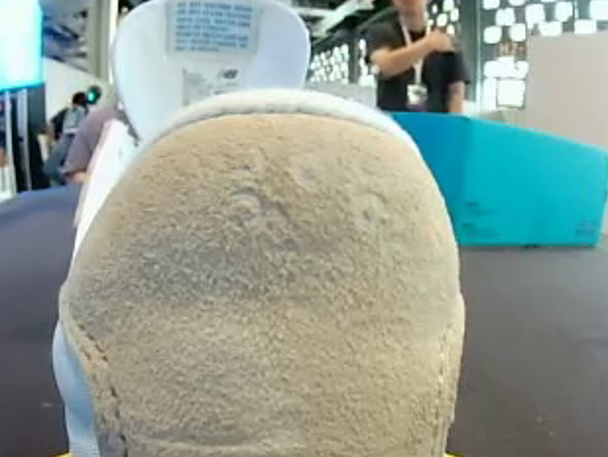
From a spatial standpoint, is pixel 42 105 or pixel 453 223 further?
pixel 42 105

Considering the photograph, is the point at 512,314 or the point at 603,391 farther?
the point at 512,314

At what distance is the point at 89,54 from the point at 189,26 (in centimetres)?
589.5

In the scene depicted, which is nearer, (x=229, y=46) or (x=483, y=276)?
(x=229, y=46)

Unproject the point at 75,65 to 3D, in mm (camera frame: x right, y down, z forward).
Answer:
(-2905, -2286, 4608)

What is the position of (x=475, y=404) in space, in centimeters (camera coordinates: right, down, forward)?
(8.3, 7.9, 17.2)

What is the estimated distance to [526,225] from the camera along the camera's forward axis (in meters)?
0.446

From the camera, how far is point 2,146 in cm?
354.4

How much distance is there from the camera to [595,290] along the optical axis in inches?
12.92

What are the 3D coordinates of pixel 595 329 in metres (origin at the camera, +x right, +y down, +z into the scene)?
(0.223, 0.064, 0.250)

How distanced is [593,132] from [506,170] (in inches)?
195.89

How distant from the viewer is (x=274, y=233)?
0.179 feet

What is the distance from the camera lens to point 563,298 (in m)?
0.307

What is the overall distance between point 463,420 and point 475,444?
16 millimetres

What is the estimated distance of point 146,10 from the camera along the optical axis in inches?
5.06

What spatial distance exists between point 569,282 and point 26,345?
1.476 feet

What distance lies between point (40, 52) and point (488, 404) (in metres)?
2.395

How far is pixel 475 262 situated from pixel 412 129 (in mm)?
185

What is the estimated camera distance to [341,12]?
6.172 meters

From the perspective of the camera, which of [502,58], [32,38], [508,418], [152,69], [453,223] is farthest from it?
[502,58]

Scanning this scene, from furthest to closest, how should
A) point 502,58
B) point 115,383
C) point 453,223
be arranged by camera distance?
point 502,58 → point 453,223 → point 115,383

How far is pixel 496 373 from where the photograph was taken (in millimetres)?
198

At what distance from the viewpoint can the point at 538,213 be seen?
1.468 feet
